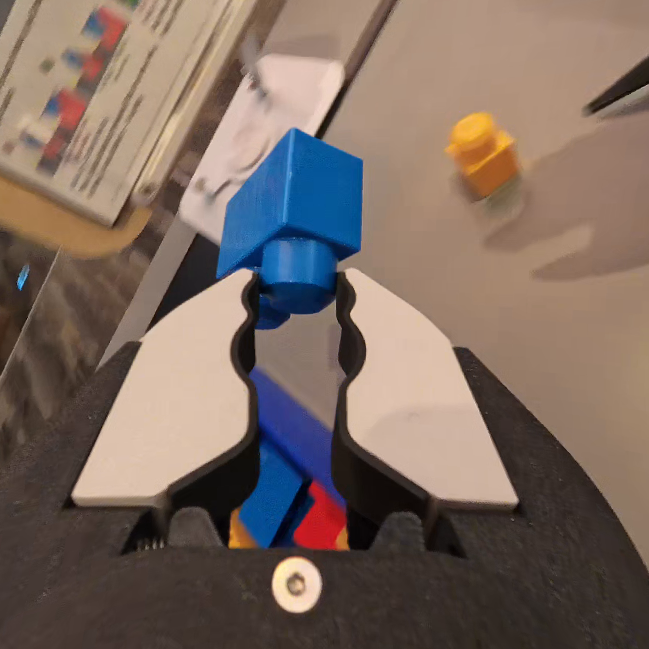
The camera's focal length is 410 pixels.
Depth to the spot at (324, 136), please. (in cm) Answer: Its depth is about 40.7 cm.
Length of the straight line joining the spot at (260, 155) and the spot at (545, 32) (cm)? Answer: It's about 27.7 cm.
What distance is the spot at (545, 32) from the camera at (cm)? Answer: The depth is 30.5 cm.
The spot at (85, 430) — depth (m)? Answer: 0.072 m from the camera.
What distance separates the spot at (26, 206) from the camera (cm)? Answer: Close to 29.2 cm.
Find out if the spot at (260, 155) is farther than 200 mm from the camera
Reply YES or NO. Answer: YES
